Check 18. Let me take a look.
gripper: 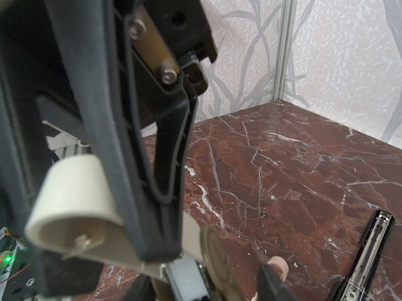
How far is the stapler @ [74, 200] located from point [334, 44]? Approximately 29.7 inches
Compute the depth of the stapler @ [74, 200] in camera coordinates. Approximately 1.7 inches
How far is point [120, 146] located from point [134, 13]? Approximately 1.7 inches
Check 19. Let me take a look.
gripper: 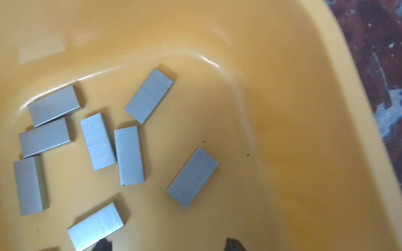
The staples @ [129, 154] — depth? Approximately 4.9 inches
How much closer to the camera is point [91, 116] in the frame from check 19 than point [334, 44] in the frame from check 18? 18.5 inches
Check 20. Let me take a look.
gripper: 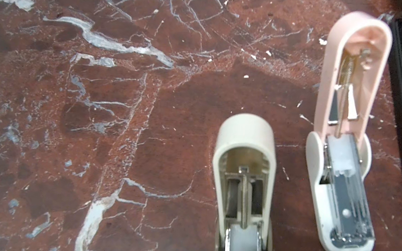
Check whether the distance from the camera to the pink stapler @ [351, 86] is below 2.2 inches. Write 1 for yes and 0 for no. 0
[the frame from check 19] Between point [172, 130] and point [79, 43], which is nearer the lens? Point [79, 43]
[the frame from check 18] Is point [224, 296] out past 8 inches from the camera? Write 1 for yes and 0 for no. 0
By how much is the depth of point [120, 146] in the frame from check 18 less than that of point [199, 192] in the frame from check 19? 3.3 inches
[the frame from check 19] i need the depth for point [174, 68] Approximately 5.2 inches
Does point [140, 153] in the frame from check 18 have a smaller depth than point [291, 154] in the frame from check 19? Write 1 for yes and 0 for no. 1
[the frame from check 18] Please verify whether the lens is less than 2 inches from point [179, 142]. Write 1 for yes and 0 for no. 0
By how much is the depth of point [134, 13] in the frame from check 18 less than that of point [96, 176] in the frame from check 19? 2.4 inches
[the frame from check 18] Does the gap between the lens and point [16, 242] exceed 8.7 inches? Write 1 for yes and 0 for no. 1
